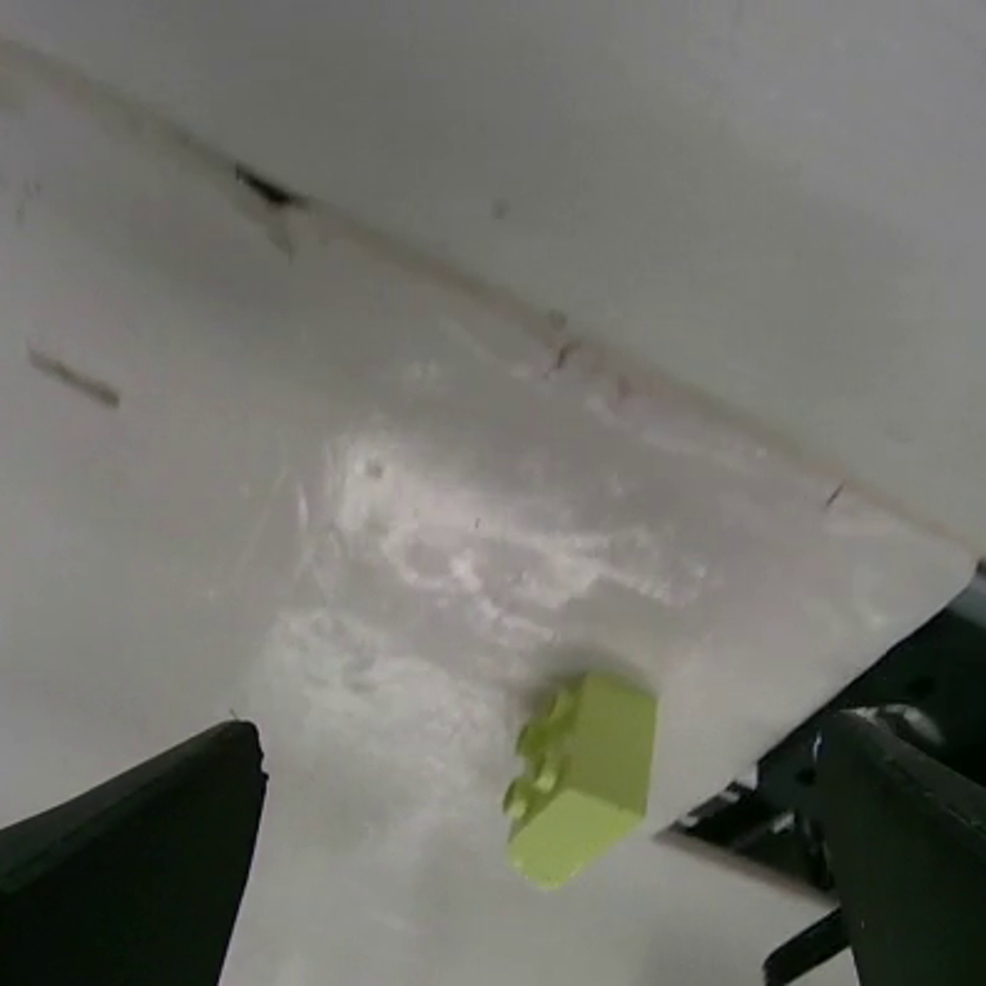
From the end effector fingertips to the lone lime brick it is 2.9 inches.
